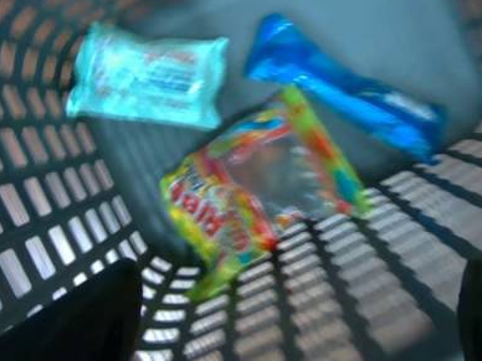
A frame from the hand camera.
**Question:** How far does the arm still need to advance before the fingertips are even with the yellow-edged packet @ [256, 182], in mm? A rough figure will do.
**Answer:** 227

**Question:** In which direction and by how much should the end effector translate sideways to align with the yellow-edged packet @ [256, 182], in mm? A rough figure will do.
**Answer:** left: 33

**Question:** The distance from the gripper fingertips to the teal packet @ [145, 72] is what, in mm? A rough figure will do.
**Answer:** 294

**Question:** Is the blue packet @ [349, 101] sitting left or right of the fingertips?
**Answer:** right

**Question:** How far forward must the end effector still travel before its fingertips draw level with the blue packet @ [349, 101], in mm? A rough figure will do.
**Answer:** 267

